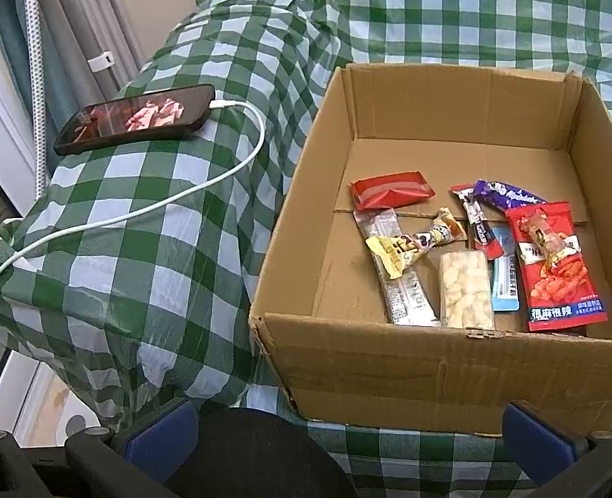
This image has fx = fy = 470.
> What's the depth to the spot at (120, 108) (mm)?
Approx. 431 millimeters
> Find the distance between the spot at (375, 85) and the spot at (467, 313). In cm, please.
Approx. 28.4 centimeters
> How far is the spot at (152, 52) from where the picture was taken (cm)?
Approx. 103.4 centimeters
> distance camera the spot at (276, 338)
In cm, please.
Approx. 28.6 centimeters
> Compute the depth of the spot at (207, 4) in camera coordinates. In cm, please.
Approx. 65.7 centimeters
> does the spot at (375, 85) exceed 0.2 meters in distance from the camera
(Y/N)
Y
